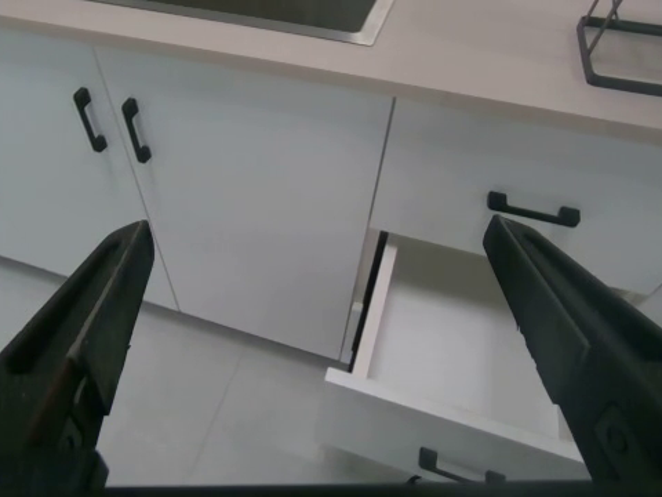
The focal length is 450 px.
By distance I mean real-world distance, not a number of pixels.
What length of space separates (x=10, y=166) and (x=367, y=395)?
0.750 metres

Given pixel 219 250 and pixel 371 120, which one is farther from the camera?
pixel 219 250

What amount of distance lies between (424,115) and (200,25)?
286 millimetres

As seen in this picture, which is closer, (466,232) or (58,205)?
(466,232)

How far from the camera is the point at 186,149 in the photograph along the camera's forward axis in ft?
2.089

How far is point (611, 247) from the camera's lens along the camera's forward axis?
1.968 ft

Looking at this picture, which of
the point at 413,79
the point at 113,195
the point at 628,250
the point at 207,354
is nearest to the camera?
the point at 413,79

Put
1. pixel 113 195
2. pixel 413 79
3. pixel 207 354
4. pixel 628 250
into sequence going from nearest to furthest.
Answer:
1. pixel 413 79
2. pixel 628 250
3. pixel 113 195
4. pixel 207 354

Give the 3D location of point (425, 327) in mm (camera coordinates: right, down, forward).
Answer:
(156, 134, 774)

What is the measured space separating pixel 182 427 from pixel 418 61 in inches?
33.90

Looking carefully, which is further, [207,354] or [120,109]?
[207,354]

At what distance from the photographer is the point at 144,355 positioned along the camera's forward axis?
104.2 cm

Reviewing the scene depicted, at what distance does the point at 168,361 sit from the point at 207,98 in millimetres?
706

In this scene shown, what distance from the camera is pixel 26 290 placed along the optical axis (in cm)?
111.5

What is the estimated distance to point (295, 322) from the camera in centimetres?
92.4

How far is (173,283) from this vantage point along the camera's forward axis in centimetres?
93.0

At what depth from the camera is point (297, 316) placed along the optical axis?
35.60 inches

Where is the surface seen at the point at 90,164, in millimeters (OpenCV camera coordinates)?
(-402, -140, 712)

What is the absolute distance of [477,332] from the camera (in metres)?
0.781

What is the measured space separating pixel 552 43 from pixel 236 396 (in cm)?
88.4

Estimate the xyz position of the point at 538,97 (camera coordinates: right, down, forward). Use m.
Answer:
(0.215, -0.157, 0.488)

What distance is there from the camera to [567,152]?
513 mm

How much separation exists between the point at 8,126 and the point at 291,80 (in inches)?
20.33
